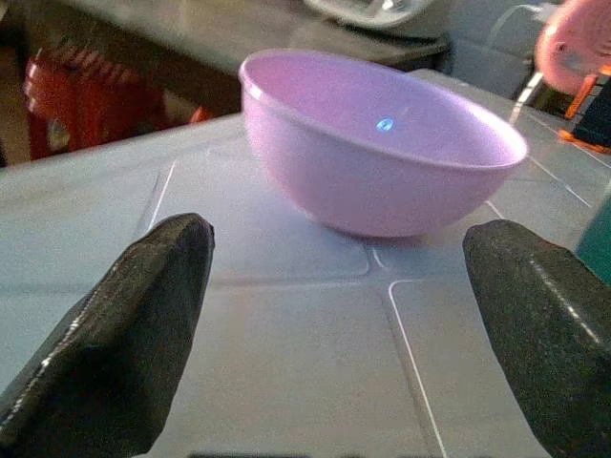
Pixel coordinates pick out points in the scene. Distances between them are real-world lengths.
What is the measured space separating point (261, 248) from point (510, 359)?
0.124 m

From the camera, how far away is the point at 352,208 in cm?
16.2

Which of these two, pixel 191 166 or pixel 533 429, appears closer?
pixel 533 429

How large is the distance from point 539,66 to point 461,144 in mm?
395

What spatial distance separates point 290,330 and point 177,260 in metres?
0.084

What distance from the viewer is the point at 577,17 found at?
473mm

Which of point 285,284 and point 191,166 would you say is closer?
point 285,284

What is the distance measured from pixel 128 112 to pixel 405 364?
92.7 cm

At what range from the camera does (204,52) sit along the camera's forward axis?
493 millimetres

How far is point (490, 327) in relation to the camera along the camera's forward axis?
89 millimetres

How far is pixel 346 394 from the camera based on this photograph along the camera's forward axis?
13.3cm

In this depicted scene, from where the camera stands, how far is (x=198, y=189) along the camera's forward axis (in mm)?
214

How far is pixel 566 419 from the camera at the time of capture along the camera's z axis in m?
0.063

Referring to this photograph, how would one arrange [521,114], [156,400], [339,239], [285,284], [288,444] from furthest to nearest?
[521,114] → [339,239] → [285,284] → [288,444] → [156,400]

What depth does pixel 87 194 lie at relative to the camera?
19.1 cm

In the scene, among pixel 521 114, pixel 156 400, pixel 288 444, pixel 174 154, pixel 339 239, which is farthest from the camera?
pixel 521 114

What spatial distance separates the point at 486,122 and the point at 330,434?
18.9 centimetres

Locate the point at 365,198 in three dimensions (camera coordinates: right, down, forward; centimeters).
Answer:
(2.4, -1.0, 15.6)

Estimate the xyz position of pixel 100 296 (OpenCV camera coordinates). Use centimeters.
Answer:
(-3.3, 1.1, 6.1)

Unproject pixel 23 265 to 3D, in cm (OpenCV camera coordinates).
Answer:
(-10.7, 1.6, 14.5)

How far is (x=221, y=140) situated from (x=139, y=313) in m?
0.227

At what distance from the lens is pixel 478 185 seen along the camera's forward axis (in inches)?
6.19

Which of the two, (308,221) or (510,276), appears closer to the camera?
(510,276)
